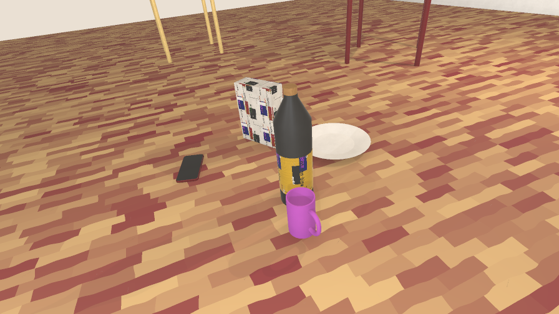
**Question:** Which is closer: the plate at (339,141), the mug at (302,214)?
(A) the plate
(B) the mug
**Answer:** (B) the mug

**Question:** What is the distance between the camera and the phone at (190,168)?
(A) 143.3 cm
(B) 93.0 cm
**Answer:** (B) 93.0 cm

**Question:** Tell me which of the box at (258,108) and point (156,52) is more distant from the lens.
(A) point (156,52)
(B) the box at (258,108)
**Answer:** (A) point (156,52)

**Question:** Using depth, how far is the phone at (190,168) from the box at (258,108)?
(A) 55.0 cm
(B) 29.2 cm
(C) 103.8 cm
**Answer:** (B) 29.2 cm

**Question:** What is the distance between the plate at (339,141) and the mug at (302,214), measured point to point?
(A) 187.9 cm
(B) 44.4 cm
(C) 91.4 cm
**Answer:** (B) 44.4 cm

